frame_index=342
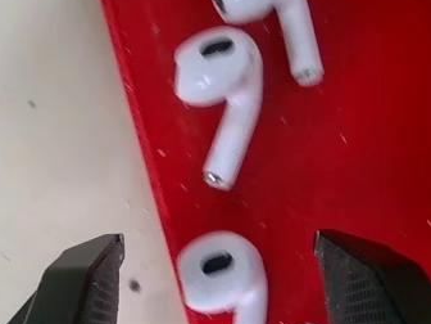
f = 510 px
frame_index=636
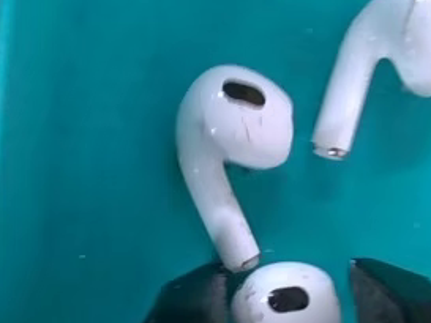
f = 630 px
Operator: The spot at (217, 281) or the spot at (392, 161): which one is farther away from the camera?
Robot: the spot at (392, 161)
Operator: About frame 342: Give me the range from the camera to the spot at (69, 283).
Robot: 7 cm
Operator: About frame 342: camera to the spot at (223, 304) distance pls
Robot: 11 cm
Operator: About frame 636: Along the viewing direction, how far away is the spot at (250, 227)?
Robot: 11 cm
